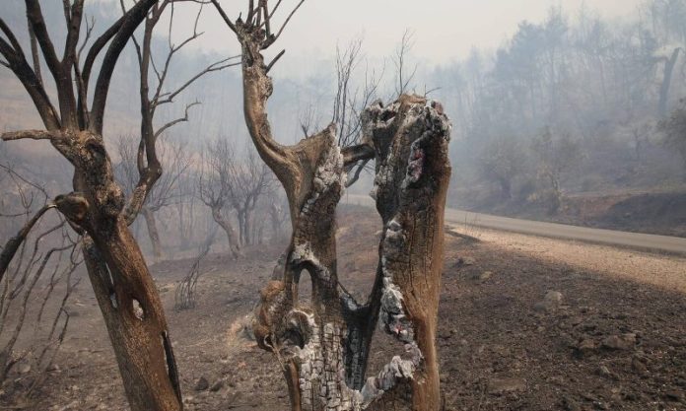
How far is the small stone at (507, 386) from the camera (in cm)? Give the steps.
Opposite edges: (488, 387), (526, 385)
True span ≈ 38.8 cm
Apparent span = √((526 − 488)² + (387 − 385)²) = 38 px
Focal length ≈ 390 px
Depth = focal length × true span / apparent span = 390 × 38.8 / 38 = 398.2 cm
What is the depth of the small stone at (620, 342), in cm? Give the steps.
Opposite edges: (600, 344), (636, 339)
True span ≈ 38.9 cm
Apparent span = √((636 − 600)² + (344 − 339)²) = 36 px
Depth = focal length × true span / apparent span = 390 × 38.9 / 36 = 421.4 cm
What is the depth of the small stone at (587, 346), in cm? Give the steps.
Opposite edges: (576, 346), (596, 346)
True span ≈ 21.7 cm
Apparent span = 596 − 576 = 20 px
Depth = focal length × true span / apparent span = 390 × 21.7 / 20 = 423.1 cm
